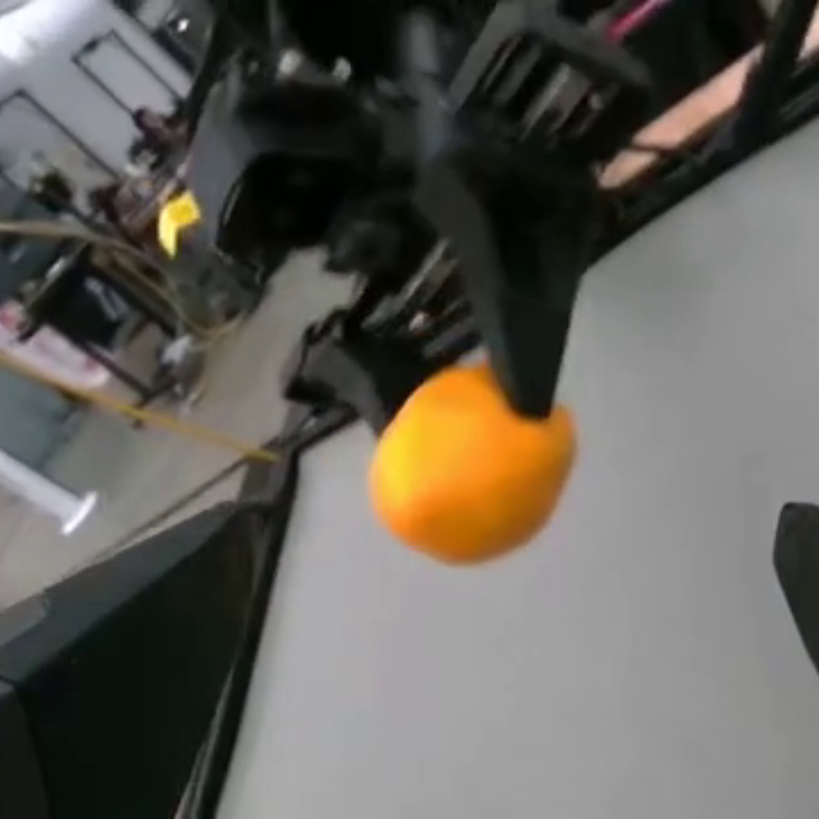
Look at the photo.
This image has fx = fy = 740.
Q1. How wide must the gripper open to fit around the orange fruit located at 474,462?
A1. About 5.0cm across.

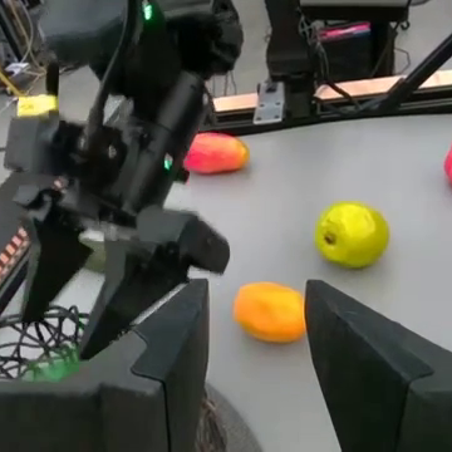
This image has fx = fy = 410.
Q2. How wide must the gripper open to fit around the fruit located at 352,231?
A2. About 7.4cm across.

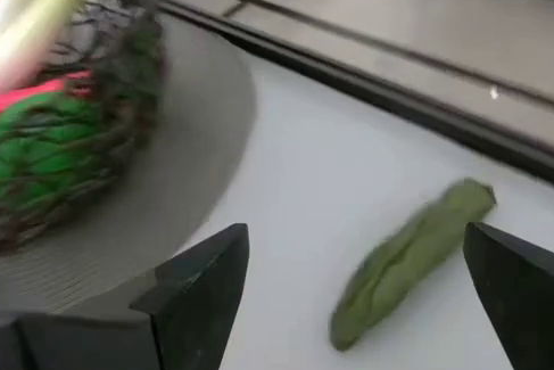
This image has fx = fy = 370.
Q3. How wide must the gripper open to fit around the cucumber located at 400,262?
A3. About 2.9cm across.

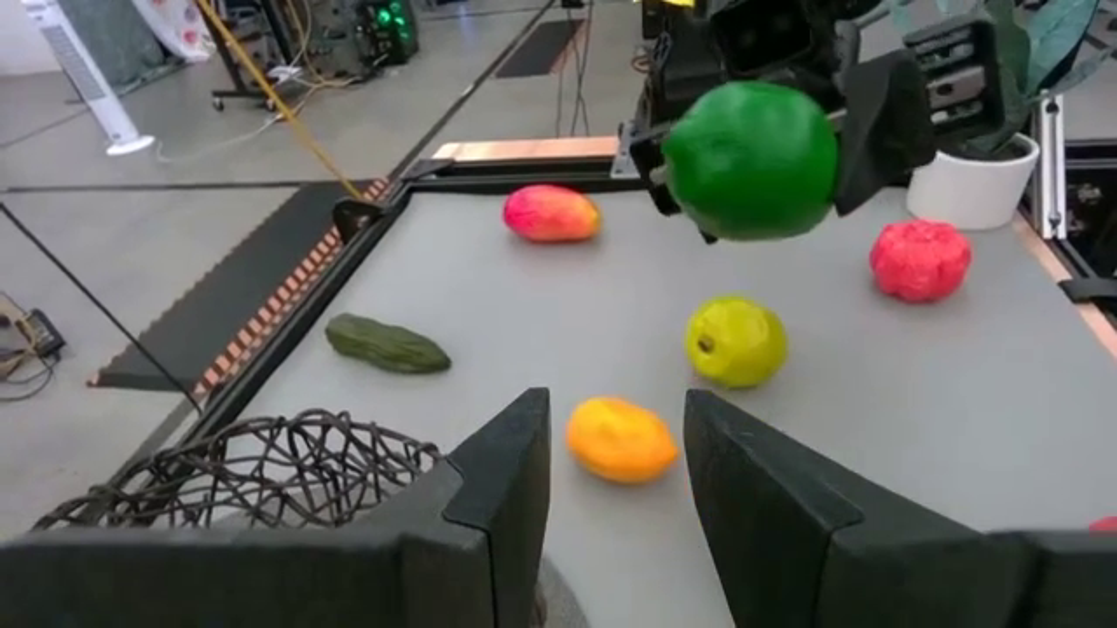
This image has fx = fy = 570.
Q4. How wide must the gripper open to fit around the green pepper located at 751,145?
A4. About 7.0cm across.

